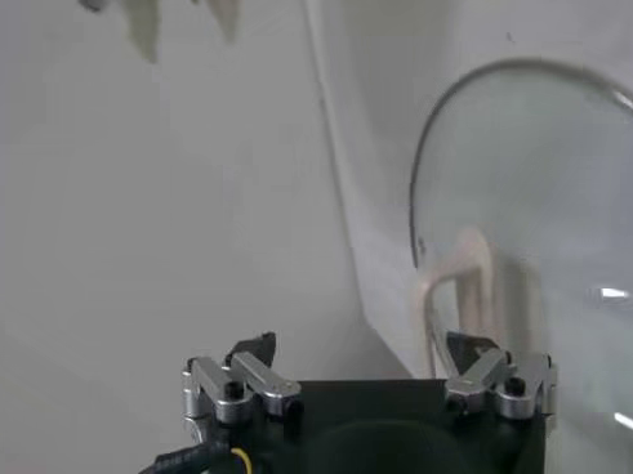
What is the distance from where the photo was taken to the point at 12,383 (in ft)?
1.932

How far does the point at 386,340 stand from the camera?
575 mm

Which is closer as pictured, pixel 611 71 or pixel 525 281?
pixel 611 71

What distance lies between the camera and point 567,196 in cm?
20.2

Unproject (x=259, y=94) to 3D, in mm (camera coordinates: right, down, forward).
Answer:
(-78, -197, 593)

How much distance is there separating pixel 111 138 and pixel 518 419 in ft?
1.868

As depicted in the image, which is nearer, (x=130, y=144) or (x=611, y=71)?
(x=611, y=71)

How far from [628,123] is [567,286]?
0.294ft

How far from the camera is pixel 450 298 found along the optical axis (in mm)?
355

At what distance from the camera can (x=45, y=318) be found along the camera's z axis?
58.4 centimetres

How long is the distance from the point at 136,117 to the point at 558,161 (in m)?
0.520

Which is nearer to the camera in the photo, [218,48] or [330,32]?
[330,32]

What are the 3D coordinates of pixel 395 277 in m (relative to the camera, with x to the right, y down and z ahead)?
(0.091, 0.046, 0.482)

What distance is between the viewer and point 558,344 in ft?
0.765

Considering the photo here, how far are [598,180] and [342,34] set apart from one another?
35.5 cm

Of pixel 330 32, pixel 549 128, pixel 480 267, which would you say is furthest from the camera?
pixel 330 32

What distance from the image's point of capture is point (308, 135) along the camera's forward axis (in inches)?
24.34

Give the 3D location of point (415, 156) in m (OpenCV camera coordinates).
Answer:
(0.084, -0.068, 0.355)

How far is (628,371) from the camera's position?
0.623 feet

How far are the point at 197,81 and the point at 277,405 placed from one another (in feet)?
1.699

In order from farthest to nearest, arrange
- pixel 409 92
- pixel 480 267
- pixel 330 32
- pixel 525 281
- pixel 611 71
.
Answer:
pixel 330 32 → pixel 409 92 → pixel 480 267 → pixel 525 281 → pixel 611 71

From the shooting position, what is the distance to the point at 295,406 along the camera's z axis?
0.158m

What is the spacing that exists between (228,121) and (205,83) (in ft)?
0.187
